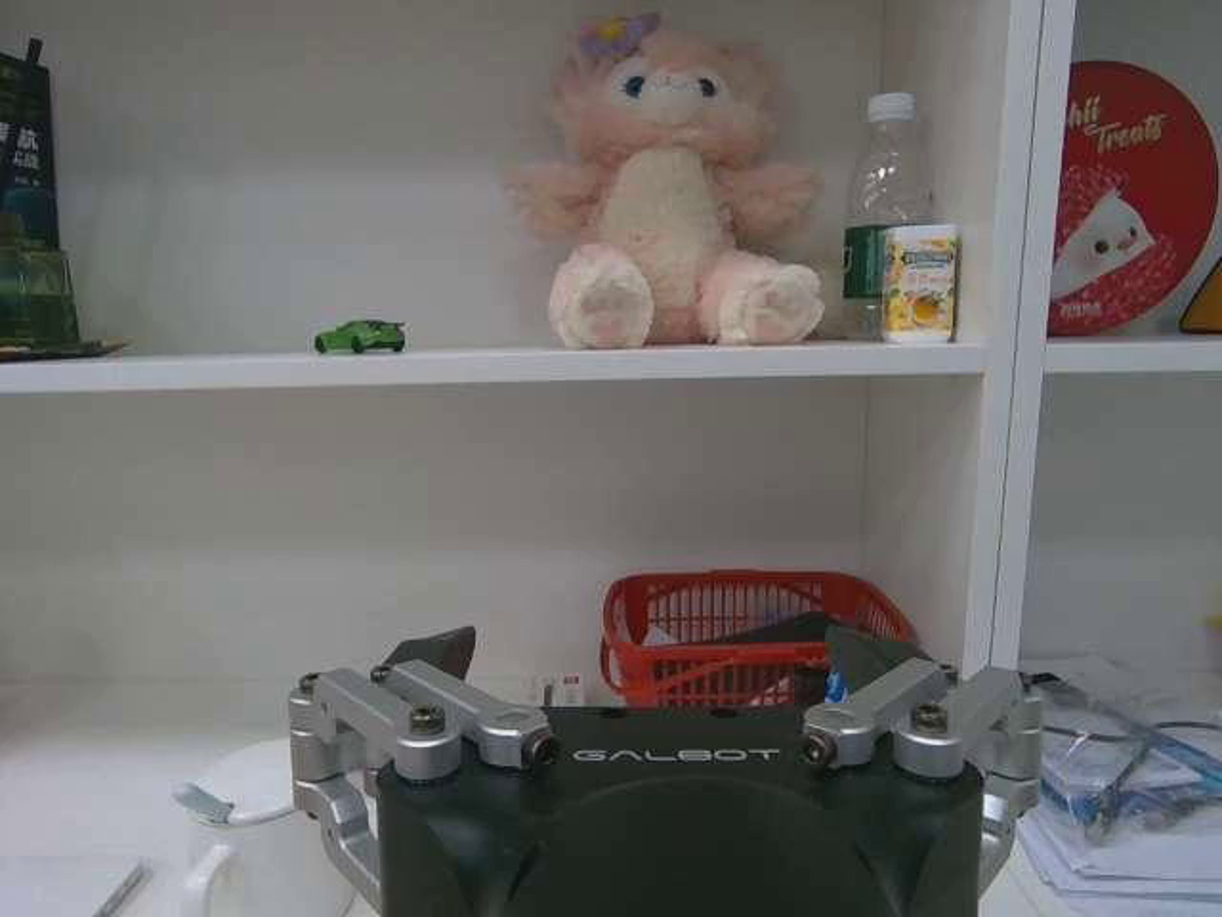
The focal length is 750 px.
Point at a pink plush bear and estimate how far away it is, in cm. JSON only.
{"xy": [663, 119], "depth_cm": 57.2}
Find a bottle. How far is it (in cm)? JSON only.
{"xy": [888, 191], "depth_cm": 54.7}
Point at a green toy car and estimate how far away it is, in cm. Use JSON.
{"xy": [358, 335], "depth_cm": 54.7}
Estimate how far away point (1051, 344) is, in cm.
47.9
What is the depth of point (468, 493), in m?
0.75
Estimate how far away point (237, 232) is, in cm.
70.3
